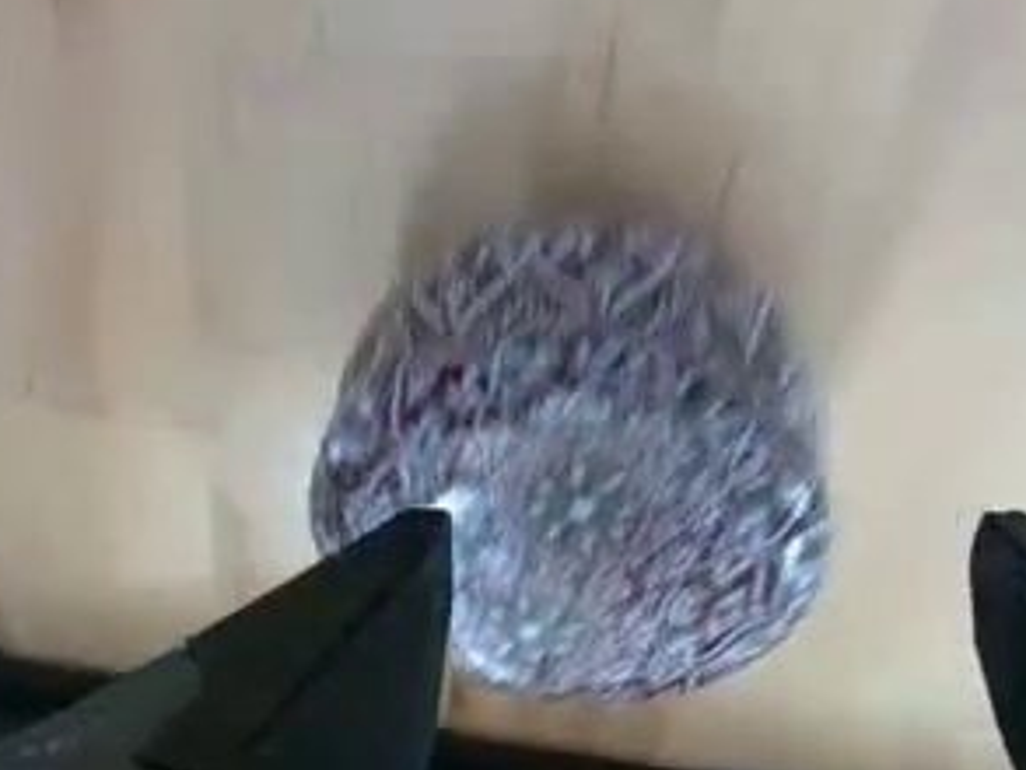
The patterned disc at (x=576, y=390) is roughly 0.062 m across.
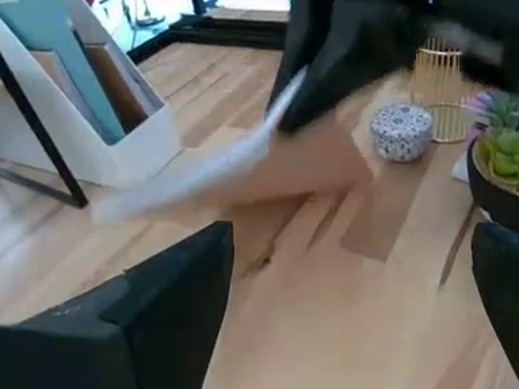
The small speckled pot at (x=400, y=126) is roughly 0.061 m across.
